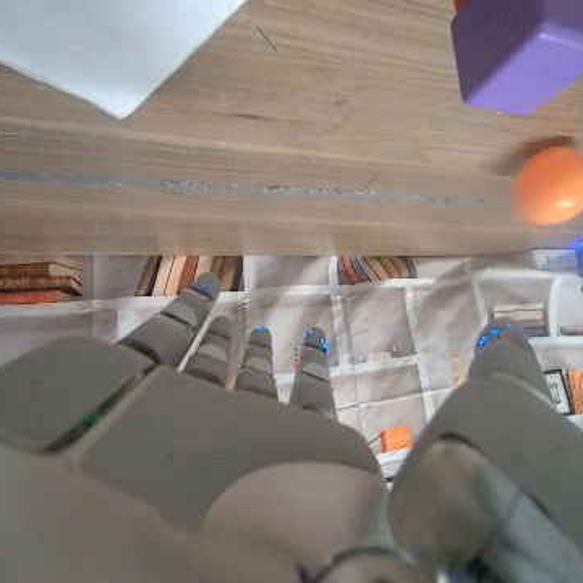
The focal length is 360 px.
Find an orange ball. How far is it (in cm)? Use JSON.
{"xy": [556, 180], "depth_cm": 35.7}
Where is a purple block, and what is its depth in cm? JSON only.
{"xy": [531, 42], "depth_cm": 13.4}
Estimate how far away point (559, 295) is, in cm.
83.1
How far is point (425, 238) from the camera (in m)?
0.653
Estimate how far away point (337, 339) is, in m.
0.690
